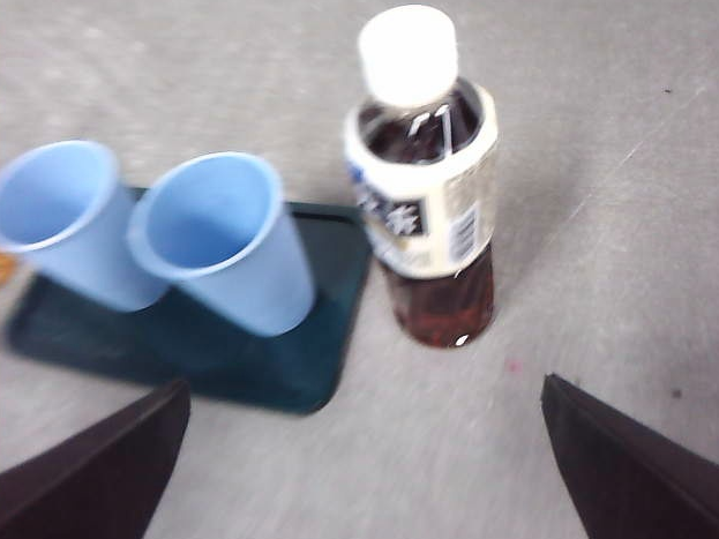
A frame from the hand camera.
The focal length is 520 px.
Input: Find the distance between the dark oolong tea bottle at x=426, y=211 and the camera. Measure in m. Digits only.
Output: 0.206
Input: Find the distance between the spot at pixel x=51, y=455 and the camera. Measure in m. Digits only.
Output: 0.087
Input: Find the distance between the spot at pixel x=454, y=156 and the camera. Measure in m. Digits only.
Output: 0.189
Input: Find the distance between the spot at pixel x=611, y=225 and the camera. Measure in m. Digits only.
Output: 0.353
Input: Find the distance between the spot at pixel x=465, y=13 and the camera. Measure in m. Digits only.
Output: 0.492
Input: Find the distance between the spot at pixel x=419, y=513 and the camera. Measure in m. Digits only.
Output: 0.291
